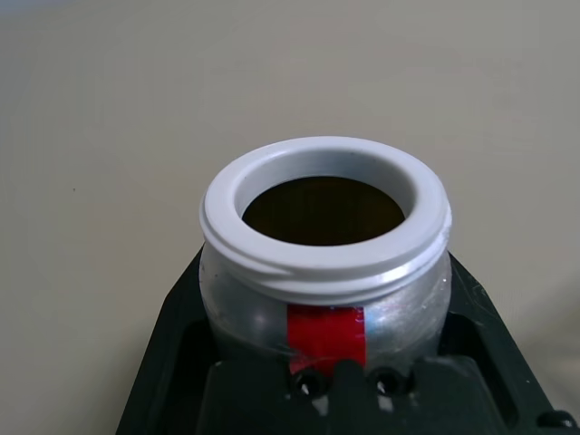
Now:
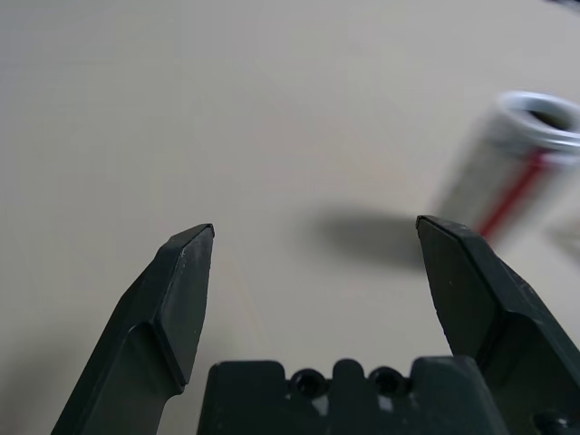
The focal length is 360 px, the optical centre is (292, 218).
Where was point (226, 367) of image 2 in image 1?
on the gripper
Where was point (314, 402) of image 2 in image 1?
on the gripper
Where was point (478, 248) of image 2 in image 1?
on the gripper
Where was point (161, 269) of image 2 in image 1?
on the gripper
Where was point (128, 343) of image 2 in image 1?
on the gripper
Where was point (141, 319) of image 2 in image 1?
on the gripper
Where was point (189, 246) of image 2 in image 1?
on the gripper
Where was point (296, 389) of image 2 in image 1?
on the gripper
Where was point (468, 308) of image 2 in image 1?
on the gripper
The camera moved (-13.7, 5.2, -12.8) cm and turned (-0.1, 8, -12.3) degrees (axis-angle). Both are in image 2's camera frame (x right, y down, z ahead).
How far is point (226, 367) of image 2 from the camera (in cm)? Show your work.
Same point in image 1: it moves with the camera, so can't triangulate
Depth by eye ≈ 6.5 cm
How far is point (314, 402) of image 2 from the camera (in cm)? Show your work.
Same point in image 1: it moves with the camera, so can't triangulate
Depth by eye ≈ 5.8 cm
